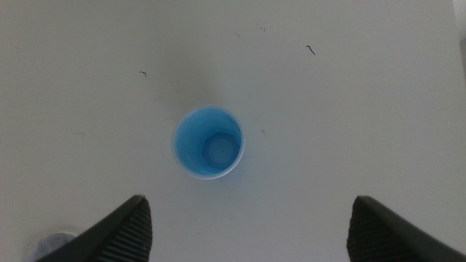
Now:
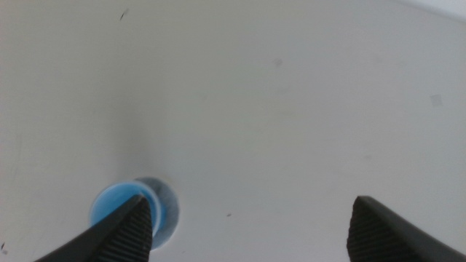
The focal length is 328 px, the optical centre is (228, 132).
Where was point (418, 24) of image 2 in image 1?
out of view
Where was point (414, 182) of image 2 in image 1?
[314, 144]
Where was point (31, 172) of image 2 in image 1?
out of view
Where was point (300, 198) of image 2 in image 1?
[209, 202]
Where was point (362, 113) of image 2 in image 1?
[243, 95]
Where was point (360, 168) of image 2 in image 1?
[258, 150]
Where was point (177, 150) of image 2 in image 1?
[78, 199]
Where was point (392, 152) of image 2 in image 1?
[283, 123]
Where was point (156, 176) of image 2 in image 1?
[66, 232]
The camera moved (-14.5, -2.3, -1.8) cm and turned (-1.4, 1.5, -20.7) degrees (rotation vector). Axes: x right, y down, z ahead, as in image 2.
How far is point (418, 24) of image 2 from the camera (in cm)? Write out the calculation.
Same point in image 1: out of view, so can't triangulate
Depth by eye ≈ 43.9 cm
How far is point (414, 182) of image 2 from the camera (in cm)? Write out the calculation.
Same point in image 1: (314, 144)
Lens distortion: small
With the camera's turn undone = (314, 144) rotated by (1.4, -1.5, 20.7) degrees = (297, 164)
Shift in x = 297 - 414 = -117 px
Pixels from centre = 297 - 228 = 69 px
Depth = (focal length * move right - pixels from centre * move ahead) / shift = (328 * (-14.5) - 69 * (-1.8)) / (-117) = (-4756 - (-124.2)) / (-117) = -4631.8 / (-117) = 39.6 cm
